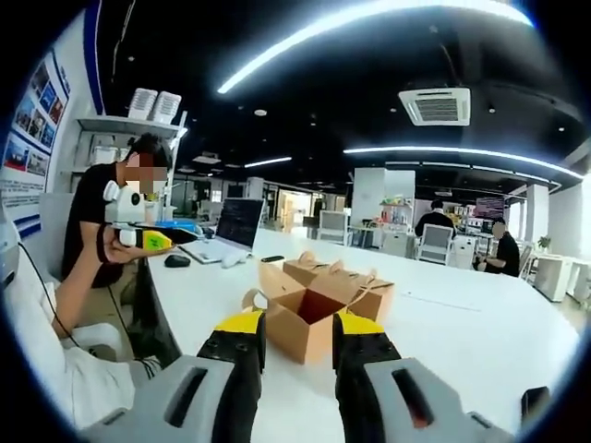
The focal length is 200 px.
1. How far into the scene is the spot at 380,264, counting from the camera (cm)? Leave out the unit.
88.1
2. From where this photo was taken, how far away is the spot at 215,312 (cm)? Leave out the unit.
35.9
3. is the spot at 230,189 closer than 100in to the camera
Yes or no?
no
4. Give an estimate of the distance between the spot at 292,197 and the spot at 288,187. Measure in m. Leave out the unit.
0.285
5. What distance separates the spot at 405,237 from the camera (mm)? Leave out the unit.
2812
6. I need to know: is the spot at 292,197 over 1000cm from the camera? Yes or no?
no
